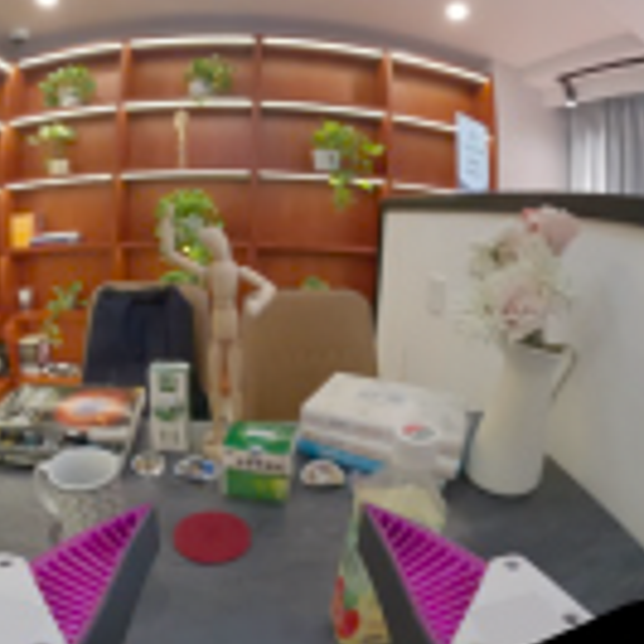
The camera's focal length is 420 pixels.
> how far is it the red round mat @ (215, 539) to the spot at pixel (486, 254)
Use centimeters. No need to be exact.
I'd say 50 centimeters.
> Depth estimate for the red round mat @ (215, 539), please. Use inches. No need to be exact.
Its depth is about 16 inches.
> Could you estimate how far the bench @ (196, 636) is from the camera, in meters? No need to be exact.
0.28 meters, roughly.
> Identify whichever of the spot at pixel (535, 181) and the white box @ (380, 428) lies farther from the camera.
The spot at pixel (535, 181) sits farther back.
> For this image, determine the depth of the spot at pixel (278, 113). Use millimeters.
2358 millimeters.
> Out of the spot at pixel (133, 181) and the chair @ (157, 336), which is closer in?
The chair @ (157, 336) is in front.
